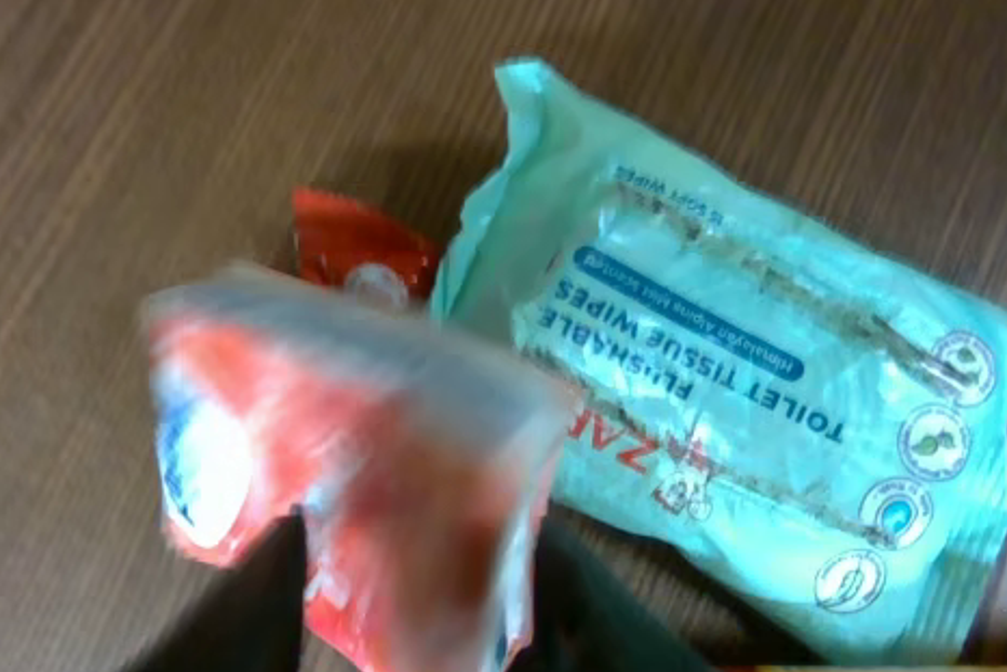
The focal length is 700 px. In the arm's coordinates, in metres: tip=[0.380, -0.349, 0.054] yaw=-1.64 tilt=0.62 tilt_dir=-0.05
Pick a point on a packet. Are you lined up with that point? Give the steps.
Packet: at (802, 379)
Spot straight below the gripper: (418, 545)
Gap right in the picture: about 0.068 m
Gap up in the picture: about 0.026 m
Picture right, in the arm's axes = (cos(yaw), sin(yaw)) = (cos(-1.64), sin(-1.64)) = (-0.069, -0.998)
Picture up, in the arm's axes = (-sin(yaw), cos(yaw)) = (0.998, -0.069)
Move = gap right * picture right + gap up * picture up = 0.068 * (-0.069, -0.998) + 0.026 * (0.998, -0.069) = (0.021, -0.070) m
Goal = tip + move = (0.380, -0.349) + (0.021, -0.070) = (0.401, -0.419) m
Length of the move = sqrt(0.021^2 + (-0.070)^2) = 0.073 m
Lined up (within 0.02 m)? 0.073 >= 0.02, so no
